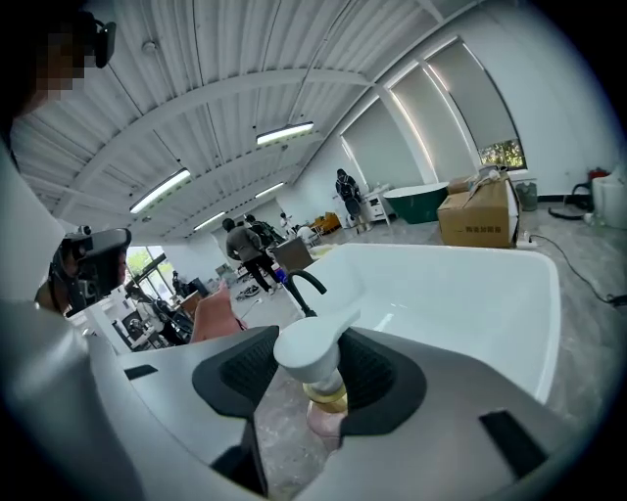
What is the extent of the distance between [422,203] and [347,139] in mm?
2697

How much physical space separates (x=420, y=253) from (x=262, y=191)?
4936 mm

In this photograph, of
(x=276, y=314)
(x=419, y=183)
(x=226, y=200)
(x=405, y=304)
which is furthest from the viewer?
(x=226, y=200)

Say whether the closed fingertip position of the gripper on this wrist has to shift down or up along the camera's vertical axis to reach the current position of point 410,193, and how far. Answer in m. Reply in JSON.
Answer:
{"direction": "up", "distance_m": 1.025}

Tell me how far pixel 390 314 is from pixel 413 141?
9.573 feet

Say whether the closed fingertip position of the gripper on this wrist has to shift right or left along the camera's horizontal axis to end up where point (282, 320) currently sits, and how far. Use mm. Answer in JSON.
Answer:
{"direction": "left", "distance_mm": 387}

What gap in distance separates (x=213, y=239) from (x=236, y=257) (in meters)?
3.555

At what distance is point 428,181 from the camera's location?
7.086ft

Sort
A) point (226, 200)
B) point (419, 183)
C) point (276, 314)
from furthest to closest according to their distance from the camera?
1. point (226, 200)
2. point (419, 183)
3. point (276, 314)

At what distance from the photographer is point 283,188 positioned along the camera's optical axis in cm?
531.9

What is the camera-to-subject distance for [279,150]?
3.036 m

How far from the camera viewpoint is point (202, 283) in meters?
4.932

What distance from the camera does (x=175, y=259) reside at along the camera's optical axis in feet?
14.151

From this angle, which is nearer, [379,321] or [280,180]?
[379,321]

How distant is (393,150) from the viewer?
248.5cm

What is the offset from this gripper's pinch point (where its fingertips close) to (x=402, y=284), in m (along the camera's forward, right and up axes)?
(0.838, 0.649, -0.185)

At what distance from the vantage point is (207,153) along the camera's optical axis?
1968 millimetres

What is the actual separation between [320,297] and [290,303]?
3.289ft

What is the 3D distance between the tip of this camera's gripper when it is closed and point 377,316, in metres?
1.217

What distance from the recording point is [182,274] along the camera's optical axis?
446.6cm

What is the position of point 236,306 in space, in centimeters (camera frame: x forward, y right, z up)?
(307.3, -175.9, -129.5)

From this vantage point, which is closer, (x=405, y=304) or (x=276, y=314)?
(x=405, y=304)

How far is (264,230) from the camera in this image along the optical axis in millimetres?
3587

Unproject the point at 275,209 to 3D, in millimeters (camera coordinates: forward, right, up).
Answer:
(5330, -1380, 1555)

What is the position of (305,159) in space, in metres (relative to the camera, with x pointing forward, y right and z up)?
(4.473, -0.245, 3.111)

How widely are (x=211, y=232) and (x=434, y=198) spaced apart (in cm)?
669.7

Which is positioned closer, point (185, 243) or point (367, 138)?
point (367, 138)
